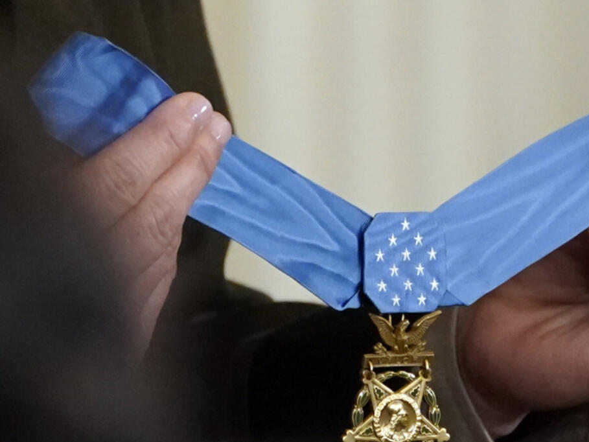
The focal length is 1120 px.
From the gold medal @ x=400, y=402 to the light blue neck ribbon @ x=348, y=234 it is six centimetres.
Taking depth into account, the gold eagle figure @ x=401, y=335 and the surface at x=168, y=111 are eleven centimetres apart.
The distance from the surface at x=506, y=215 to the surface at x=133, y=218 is thirteen centimetres.
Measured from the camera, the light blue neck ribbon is forty centimetres away.
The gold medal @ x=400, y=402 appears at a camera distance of forty centimetres.
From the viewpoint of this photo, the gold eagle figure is forty centimetres away.
